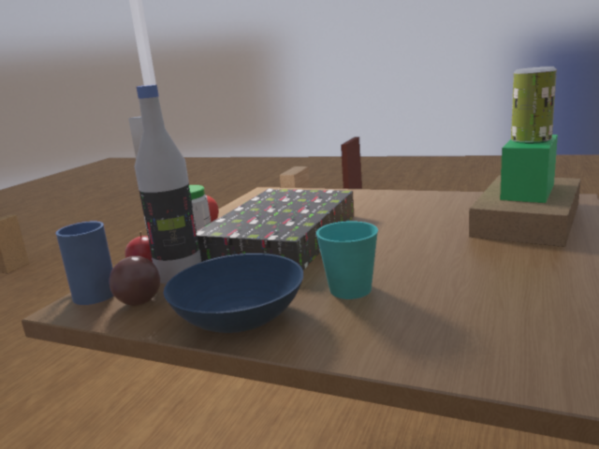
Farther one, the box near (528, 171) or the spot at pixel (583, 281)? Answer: The box near (528, 171).
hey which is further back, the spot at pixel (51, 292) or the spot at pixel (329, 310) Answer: The spot at pixel (51, 292).
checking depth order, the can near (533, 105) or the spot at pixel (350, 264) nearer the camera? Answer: The spot at pixel (350, 264).
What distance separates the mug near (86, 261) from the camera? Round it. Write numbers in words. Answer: Seventy-four centimetres.
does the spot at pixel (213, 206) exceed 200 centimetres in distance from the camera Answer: No.
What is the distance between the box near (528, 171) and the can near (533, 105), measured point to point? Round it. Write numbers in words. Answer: Eleven centimetres.
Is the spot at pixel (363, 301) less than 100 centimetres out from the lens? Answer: Yes.
